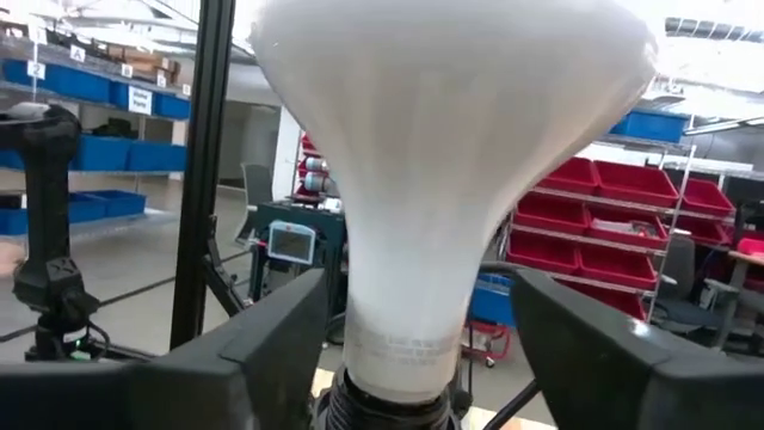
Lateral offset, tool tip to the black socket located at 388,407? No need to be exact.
9 millimeters left
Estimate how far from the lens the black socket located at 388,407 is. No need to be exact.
105 millimeters
